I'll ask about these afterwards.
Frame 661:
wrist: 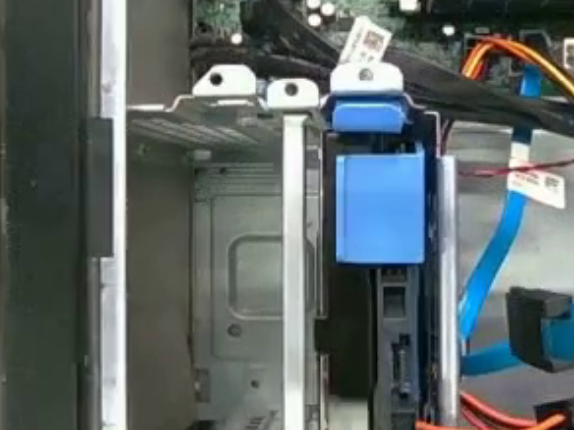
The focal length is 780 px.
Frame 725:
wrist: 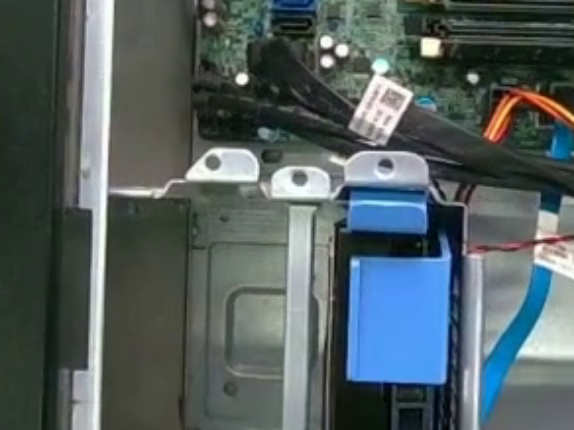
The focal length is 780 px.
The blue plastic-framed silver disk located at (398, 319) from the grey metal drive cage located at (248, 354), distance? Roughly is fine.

Around 172 mm.

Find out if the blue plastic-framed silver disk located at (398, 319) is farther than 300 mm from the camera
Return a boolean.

False

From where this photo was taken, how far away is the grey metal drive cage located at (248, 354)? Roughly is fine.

Around 325 mm.

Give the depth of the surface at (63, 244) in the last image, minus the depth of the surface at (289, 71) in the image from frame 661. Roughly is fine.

-115 mm.

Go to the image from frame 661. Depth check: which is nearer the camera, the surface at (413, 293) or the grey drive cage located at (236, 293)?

The surface at (413, 293).

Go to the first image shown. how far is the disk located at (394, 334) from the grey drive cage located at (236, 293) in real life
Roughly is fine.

Around 166 mm.

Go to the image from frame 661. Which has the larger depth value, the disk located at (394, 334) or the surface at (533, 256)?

The surface at (533, 256).

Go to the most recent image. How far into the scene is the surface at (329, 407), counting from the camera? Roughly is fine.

Around 169 mm.

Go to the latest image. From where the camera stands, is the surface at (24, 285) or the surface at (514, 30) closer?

The surface at (24, 285).

